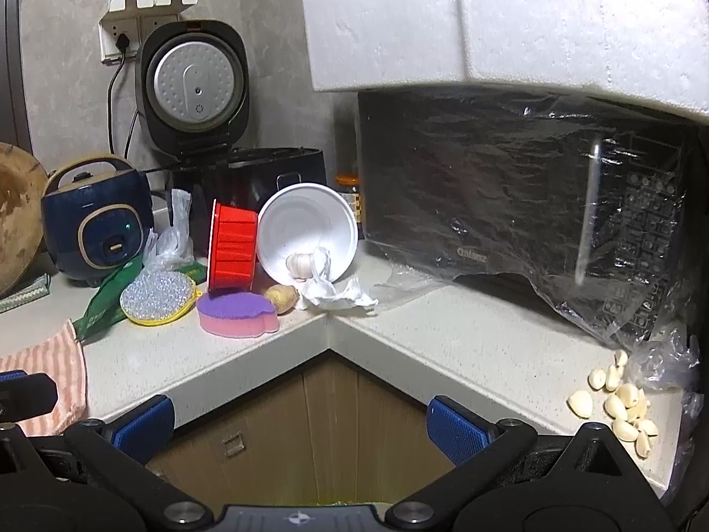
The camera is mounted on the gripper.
Give me the direct distance from the garlic bulb at column 299, row 262 to the crumpled white tissue at column 330, row 289. (in mm) Roughly is fine.

88

Give me the direct distance from the red tub at column 233, row 252 to the white foam bowl at column 309, row 230. (in mm) Roughly is fine.

143

Give me the direct distance from the plastic-covered microwave at column 528, row 188 to the thin plastic bag at column 172, row 238. (in mm) Roughly is fine.

537

How far is the red tub at column 233, row 252 from me, looking through this camera in mm? Roughly is fine.

455

